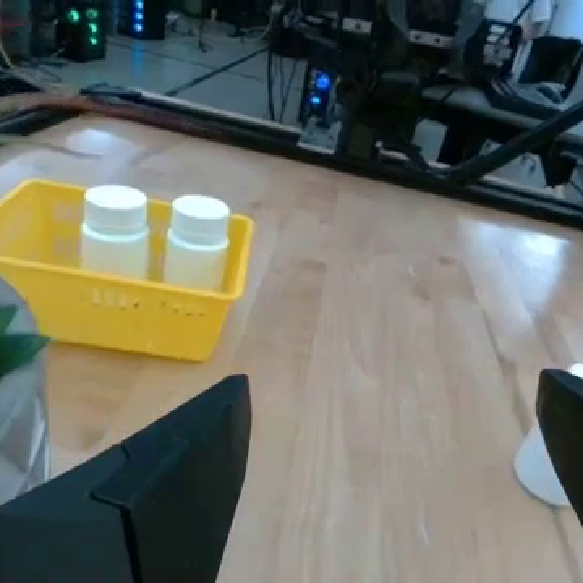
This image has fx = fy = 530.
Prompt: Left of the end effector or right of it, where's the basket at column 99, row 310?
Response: Looks like left.

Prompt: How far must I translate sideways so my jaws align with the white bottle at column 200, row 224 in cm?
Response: It comes to 9.9 cm left.

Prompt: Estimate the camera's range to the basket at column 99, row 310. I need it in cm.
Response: The camera is 27.9 cm from the basket at column 99, row 310.

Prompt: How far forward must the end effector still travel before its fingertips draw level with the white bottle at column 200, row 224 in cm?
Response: It's 22.0 cm.

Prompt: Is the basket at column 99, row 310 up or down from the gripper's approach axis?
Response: In the gripper frame, the vertical direction toward the basket at column 99, row 310 is down.

